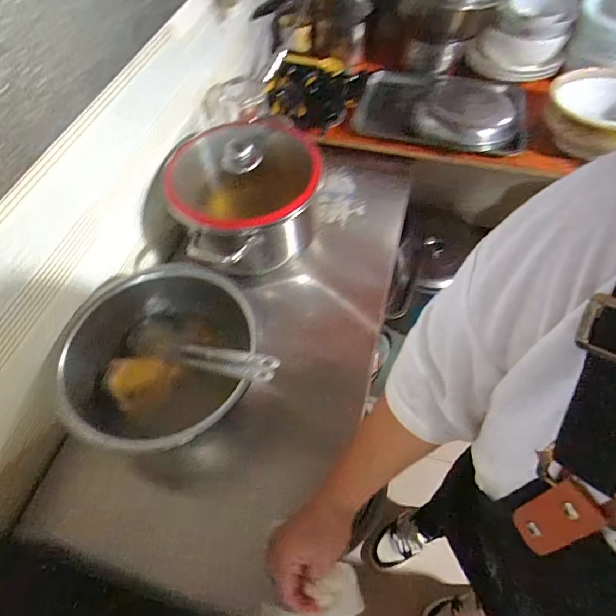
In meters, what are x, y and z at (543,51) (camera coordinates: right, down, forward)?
(0.491, -0.535, 0.874)

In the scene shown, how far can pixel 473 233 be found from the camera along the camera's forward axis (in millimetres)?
1341

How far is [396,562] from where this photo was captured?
3.589 feet

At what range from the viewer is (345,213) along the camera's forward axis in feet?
2.599

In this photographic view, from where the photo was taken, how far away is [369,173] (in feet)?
2.821

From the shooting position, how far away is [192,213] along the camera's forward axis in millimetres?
607

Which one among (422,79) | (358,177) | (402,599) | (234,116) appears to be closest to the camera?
(234,116)

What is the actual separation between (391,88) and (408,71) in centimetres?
7.3

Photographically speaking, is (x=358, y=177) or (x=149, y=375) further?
(x=358, y=177)

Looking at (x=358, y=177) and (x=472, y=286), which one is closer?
(x=472, y=286)

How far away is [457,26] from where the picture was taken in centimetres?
84.7

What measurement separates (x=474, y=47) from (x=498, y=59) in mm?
57

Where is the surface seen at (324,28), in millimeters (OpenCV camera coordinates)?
(38, -664, 999)

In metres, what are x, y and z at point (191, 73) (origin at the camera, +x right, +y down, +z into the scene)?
(-0.201, -0.404, 0.727)

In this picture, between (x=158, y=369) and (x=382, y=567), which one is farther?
(x=382, y=567)

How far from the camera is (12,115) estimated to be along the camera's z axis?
427mm

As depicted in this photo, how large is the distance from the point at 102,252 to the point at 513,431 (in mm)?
683

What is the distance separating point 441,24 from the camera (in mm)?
839

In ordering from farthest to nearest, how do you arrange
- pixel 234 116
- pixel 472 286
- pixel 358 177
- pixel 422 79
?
pixel 422 79 → pixel 358 177 → pixel 234 116 → pixel 472 286

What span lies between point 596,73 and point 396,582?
123.9 centimetres

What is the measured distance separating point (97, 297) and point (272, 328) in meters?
0.330

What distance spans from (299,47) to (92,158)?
661 mm

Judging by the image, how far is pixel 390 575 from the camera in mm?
1088
